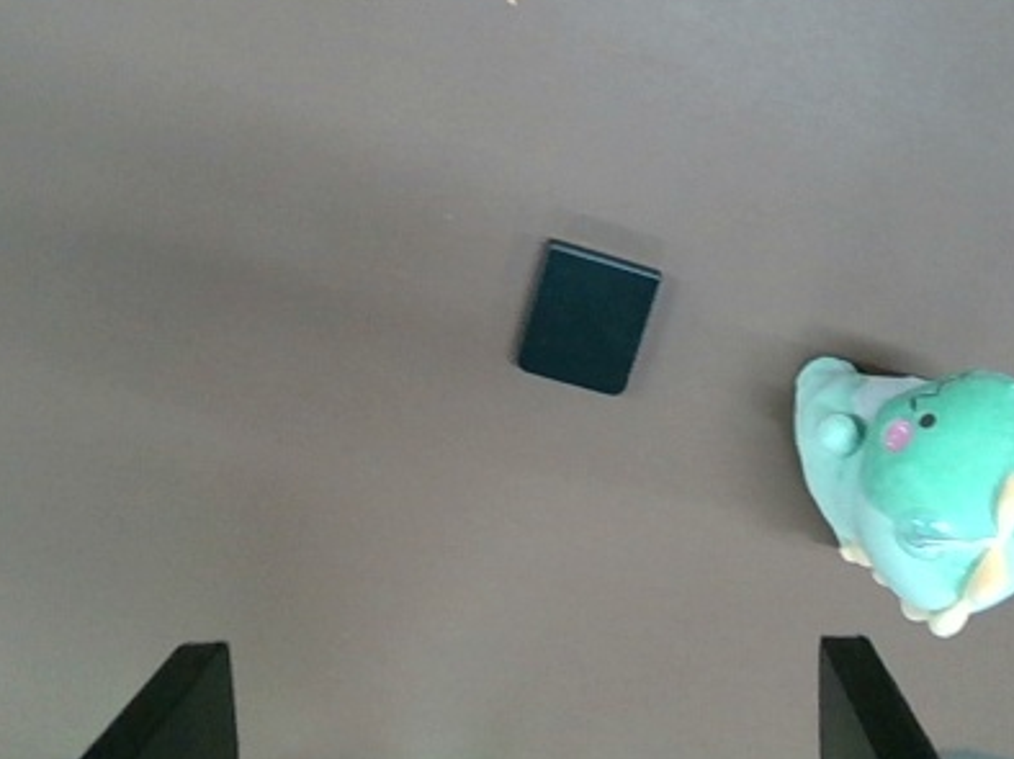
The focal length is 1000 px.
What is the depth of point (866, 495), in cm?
50.7
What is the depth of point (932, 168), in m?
0.61
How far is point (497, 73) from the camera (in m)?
0.59
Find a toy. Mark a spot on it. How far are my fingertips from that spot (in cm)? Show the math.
Where the fingertips would meet: pixel (527, 657), depth ≈ 16.4 cm
Toy: pixel (938, 482), depth ≈ 47.4 cm
Ahead = object depth − fingertip depth = 47.4 − 16.4 = 31.0 cm
Right of the fingertips ≈ 17.6 cm
Down from the fingertips ≈ 3.0 cm
Total distance = √(ahead² + right² + down²) = √(31.0² + 17.6² + 3.0²) = 35.8 cm
